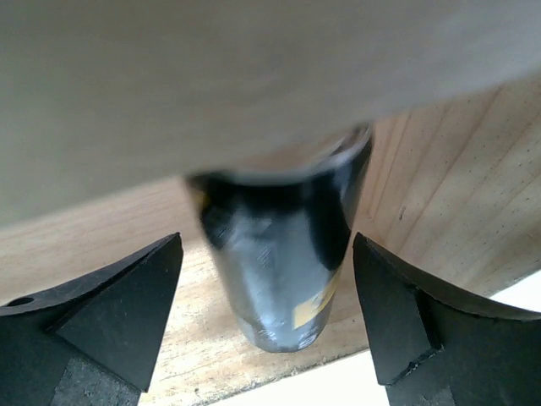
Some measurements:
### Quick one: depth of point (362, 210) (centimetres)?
23.3 cm

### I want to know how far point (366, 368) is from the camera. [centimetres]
18.3 cm

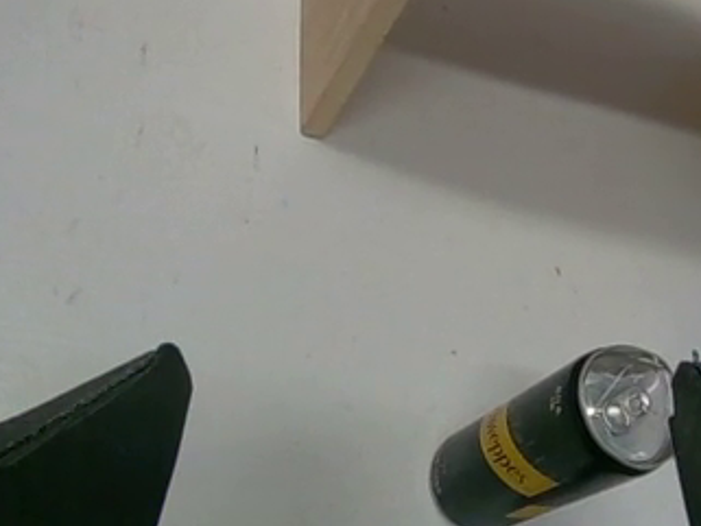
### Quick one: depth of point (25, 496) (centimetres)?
10.1 cm

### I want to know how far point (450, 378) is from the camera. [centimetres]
48.6 cm

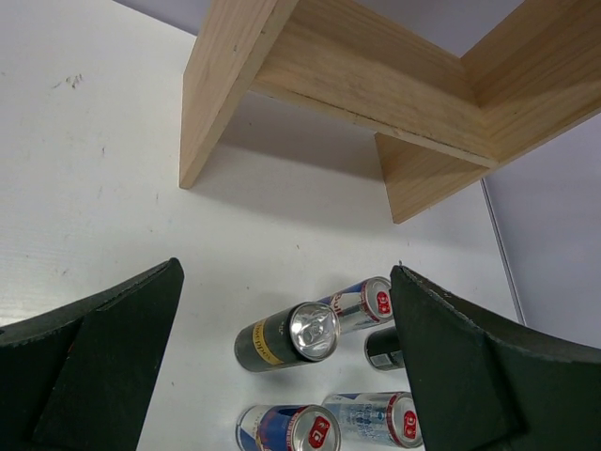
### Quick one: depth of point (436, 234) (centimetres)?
72.8 cm

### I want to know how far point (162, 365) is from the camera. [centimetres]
39.7 cm

